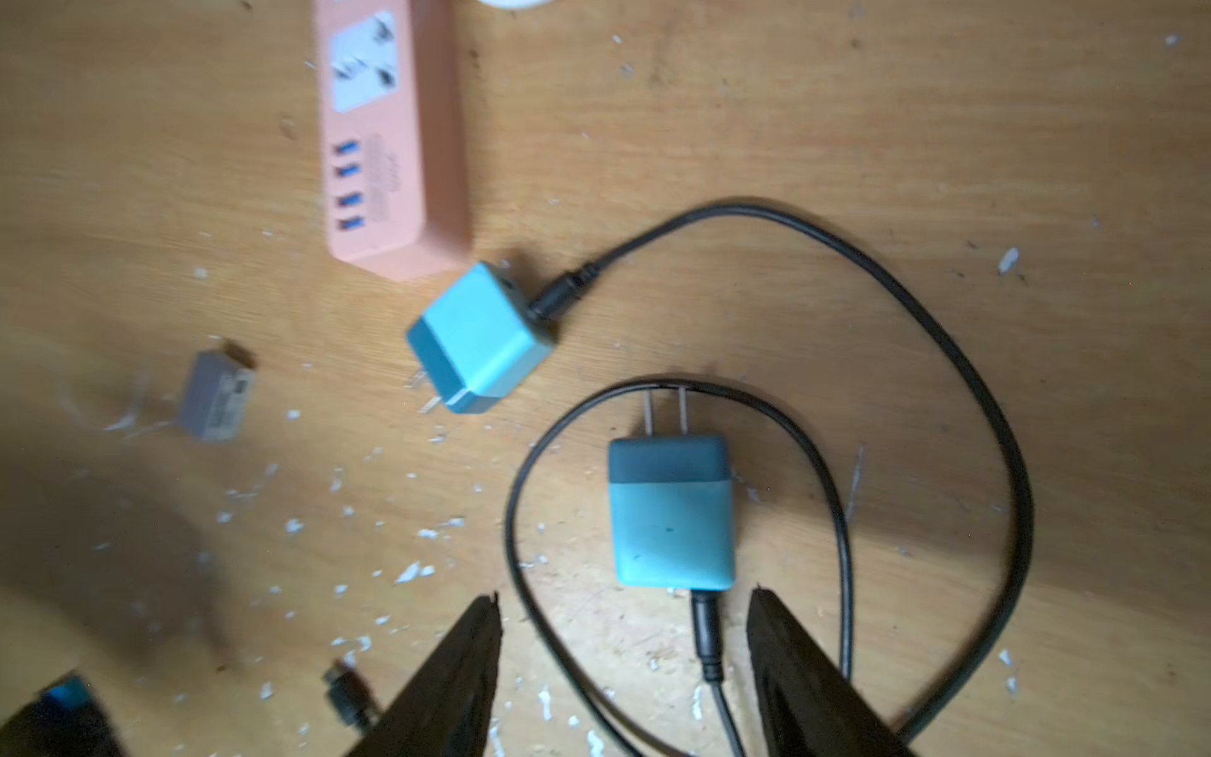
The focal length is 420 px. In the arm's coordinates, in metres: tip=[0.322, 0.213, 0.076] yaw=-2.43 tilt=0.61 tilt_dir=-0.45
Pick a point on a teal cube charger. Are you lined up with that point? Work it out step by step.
Teal cube charger: pixel (670, 474)
Where the gripper would land if lowered straight down: (649, 558)
Error right in the picture ≈ 0.007 m
Error up in the picture ≈ 0.025 m
Picture right, in the arm's axes = (cos(yaw), sin(yaw)) = (cos(-2.43), sin(-2.43)) = (-0.757, -0.653)
Picture up, in the arm's axes = (-sin(yaw), cos(yaw)) = (0.653, -0.757)
Move = error right * picture right + error up * picture up = 0.007 * (-0.757, -0.653) + 0.025 * (0.653, -0.757) = (0.011, -0.023) m
New position = tip + move = (0.322, 0.213) + (0.011, -0.023) = (0.333, 0.190) m
Distance to move = sqrt(0.011^2 + (-0.023)^2) = 0.025 m
Lined up (within 0.02 m)? 0.025 >= 0.02, so no
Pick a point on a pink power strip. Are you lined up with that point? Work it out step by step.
Pink power strip: pixel (393, 161)
Where the gripper would land if lowered straight down: (649, 558)
Error right in the picture ≈ -0.103 m
Error up in the picture ≈ 0.136 m
Picture right, in the arm's axes = (cos(yaw), sin(yaw)) = (cos(-2.43), sin(-2.43)) = (-0.757, -0.653)
Picture up, in the arm's axes = (-sin(yaw), cos(yaw)) = (0.653, -0.757)
Move = error right * picture right + error up * picture up = -0.103 * (-0.757, -0.653) + 0.136 * (0.653, -0.757) = (0.167, -0.036) m
New position = tip + move = (0.322, 0.213) + (0.167, -0.036) = (0.489, 0.177) m
Distance to move = sqrt(0.167^2 + (-0.036)^2) = 0.171 m
Lined up (within 0.02 m)? 0.171 >= 0.02, so no
